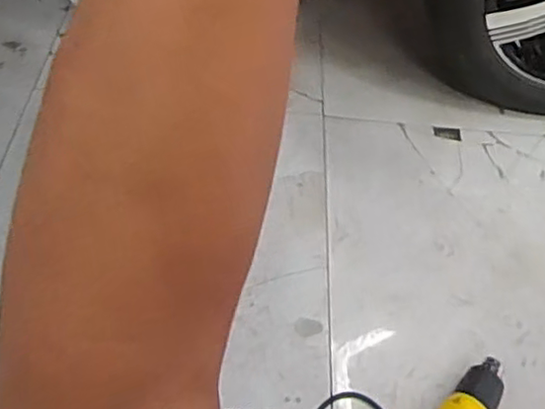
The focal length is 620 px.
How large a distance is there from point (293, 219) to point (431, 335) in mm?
305

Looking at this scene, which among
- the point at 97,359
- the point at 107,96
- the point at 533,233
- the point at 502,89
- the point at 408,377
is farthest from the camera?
the point at 502,89

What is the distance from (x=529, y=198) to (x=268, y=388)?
645mm

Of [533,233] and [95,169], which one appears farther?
[533,233]

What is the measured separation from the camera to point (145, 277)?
0.188 m

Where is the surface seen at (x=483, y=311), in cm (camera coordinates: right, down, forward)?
(35.9, 17.7, 109.5)

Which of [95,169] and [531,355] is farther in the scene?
[531,355]

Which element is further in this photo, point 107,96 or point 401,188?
point 401,188

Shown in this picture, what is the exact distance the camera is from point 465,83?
1349mm

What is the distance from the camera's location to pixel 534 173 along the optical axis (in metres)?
1.281

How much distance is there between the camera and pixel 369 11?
150.4 centimetres

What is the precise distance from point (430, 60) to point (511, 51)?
0.173 metres

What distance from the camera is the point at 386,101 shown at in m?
1.379

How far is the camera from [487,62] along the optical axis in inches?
50.30

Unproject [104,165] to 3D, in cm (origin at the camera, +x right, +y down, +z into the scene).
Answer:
(-4.7, -1.1, 17.4)

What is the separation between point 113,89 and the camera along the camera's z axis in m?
0.167

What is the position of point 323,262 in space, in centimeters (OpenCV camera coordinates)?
(9.0, 9.6, 111.8)

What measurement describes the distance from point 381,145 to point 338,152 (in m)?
0.098

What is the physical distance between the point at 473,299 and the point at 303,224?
1.047ft

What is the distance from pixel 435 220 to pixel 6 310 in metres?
1.067

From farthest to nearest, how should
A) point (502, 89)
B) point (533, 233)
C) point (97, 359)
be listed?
point (502, 89) > point (533, 233) > point (97, 359)

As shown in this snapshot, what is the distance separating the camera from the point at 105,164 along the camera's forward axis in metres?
0.174

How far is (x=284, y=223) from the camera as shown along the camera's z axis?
114.4 cm
